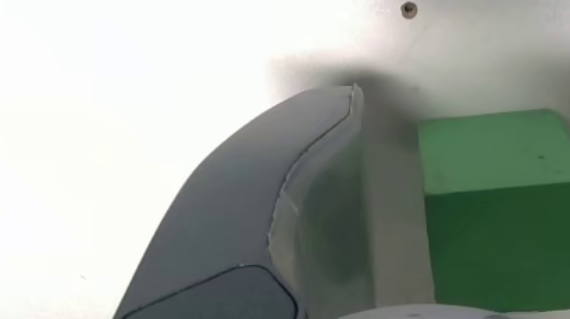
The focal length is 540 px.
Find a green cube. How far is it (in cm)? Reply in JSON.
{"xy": [509, 183], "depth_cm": 12.8}
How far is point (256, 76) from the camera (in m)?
0.159
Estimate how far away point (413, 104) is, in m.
0.160
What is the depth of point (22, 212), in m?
0.188
